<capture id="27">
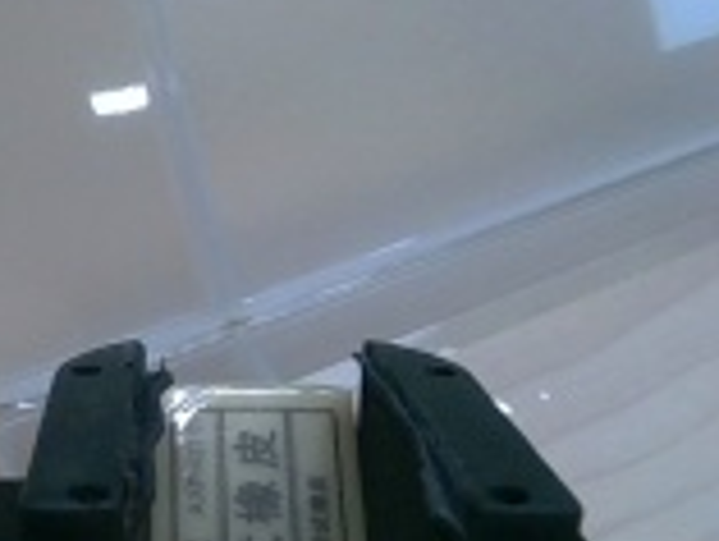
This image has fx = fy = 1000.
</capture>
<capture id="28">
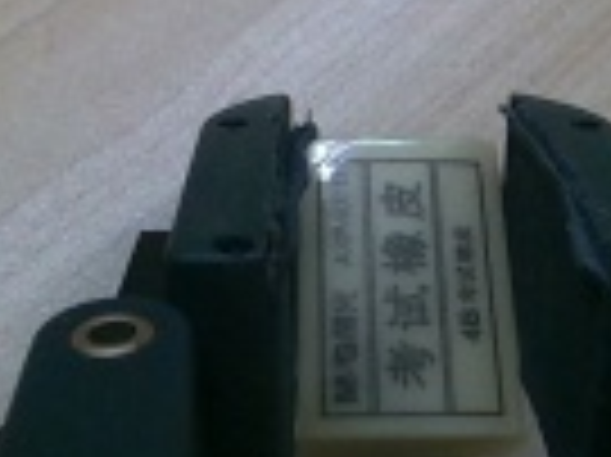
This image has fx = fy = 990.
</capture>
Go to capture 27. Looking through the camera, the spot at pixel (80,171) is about 14.0 centimeters away.
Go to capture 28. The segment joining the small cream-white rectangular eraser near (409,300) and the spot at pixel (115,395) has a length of 3.6 centimeters.
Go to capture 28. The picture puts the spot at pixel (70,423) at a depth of 6.3 centimeters.
